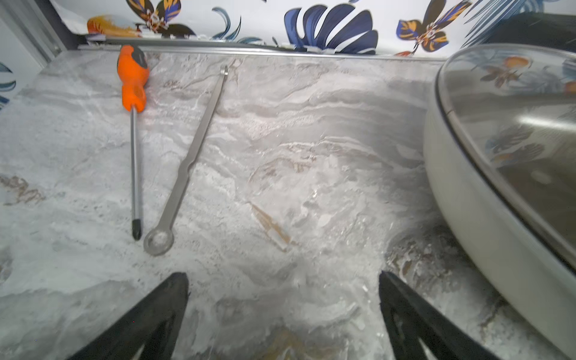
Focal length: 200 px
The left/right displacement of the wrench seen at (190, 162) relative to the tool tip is 9.2 cm to the left.
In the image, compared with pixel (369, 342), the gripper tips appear higher.
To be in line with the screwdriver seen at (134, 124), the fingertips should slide 15.8 cm to the left.
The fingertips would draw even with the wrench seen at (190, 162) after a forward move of 11.8 cm.
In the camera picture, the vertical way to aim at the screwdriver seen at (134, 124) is up.
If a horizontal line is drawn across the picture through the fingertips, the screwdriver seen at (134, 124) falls above it.
